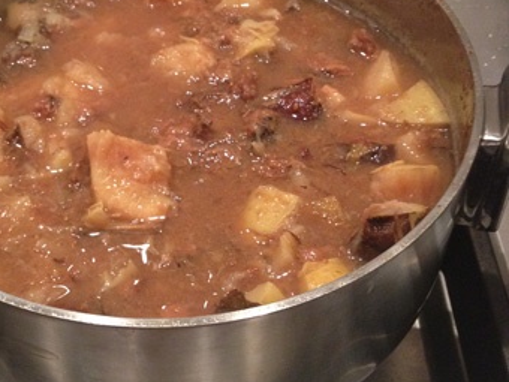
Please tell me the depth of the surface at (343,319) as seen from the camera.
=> 45.4 centimeters.
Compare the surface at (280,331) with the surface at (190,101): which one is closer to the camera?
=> The surface at (280,331).
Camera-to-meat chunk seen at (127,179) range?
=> 54.7 centimeters.
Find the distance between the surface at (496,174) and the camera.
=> 47.9 centimeters.
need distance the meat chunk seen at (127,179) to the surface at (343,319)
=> 12.8 centimeters.
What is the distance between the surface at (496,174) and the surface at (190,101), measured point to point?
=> 16.2 centimeters.
